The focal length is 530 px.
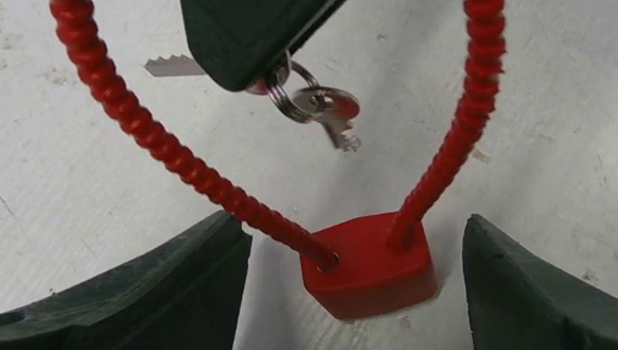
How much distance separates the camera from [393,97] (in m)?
0.187

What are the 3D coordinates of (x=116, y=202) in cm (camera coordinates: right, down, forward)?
(-6.5, 0.9, 19.0)

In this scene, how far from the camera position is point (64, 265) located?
18.5cm

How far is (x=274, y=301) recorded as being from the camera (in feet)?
0.556

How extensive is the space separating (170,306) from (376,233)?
2.24 inches

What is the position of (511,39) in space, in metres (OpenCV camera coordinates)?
(0.075, -0.050, 0.187)

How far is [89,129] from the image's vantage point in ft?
0.665

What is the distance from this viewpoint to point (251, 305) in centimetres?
17.0

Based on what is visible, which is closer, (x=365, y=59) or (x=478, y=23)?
(x=478, y=23)

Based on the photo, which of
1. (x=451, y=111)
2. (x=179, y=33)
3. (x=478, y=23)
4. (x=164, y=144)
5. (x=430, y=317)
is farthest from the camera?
(x=179, y=33)

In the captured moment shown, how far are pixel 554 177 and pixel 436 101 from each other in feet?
0.156

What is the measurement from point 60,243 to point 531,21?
184 mm

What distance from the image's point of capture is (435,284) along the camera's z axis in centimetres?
15.5

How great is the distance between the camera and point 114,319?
8.0 cm

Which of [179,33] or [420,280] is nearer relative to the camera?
[420,280]

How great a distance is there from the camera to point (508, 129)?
0.577 ft

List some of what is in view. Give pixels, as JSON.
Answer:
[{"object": "split ring", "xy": [279, 95]}]

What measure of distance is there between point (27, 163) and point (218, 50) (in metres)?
0.137
